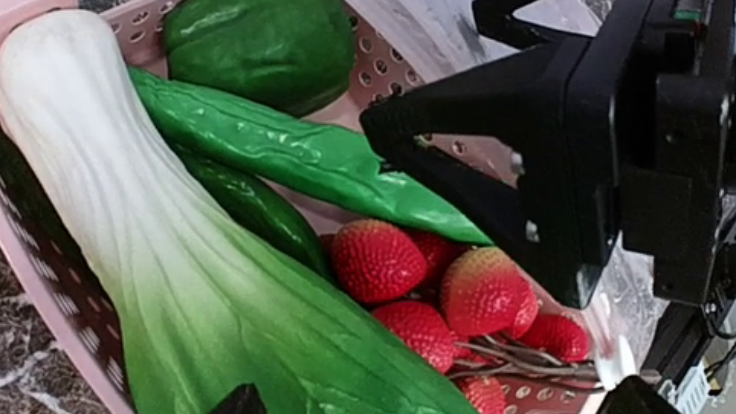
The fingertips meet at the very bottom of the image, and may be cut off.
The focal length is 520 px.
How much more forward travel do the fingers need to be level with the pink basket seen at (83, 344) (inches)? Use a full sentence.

The approach-axis offset between the TCP and the pink basket seen at (83, 344) is 0.9 in.

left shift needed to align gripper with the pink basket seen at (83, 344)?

yep

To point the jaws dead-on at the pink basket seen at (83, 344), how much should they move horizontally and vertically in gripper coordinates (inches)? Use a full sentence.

To line the gripper up with the pink basket seen at (83, 344) in its own frame, it should move 4.1 in left and 0.8 in down.

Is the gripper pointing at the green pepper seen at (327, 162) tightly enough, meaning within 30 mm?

nope

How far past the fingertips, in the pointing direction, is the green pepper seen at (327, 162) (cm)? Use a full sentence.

The green pepper seen at (327, 162) lies ahead of the gripper tips, along the gripper axis, by 12.5 cm.

